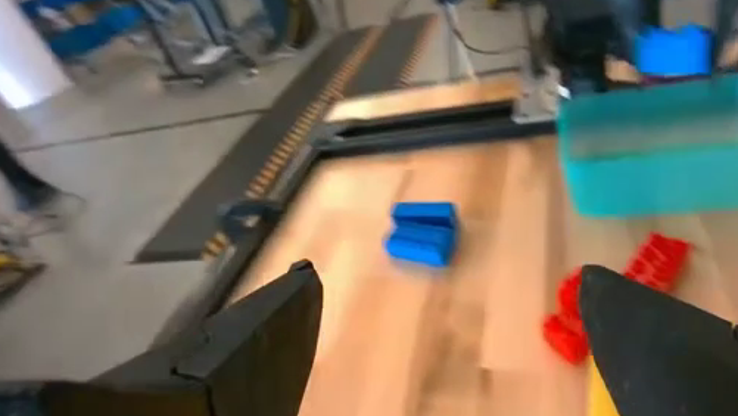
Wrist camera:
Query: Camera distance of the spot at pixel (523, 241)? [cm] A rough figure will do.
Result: approx. 44cm
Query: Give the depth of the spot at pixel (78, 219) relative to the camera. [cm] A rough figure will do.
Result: approx. 283cm
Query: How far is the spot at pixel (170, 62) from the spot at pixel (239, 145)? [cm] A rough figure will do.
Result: approx. 175cm
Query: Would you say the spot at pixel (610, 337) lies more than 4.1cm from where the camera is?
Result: yes
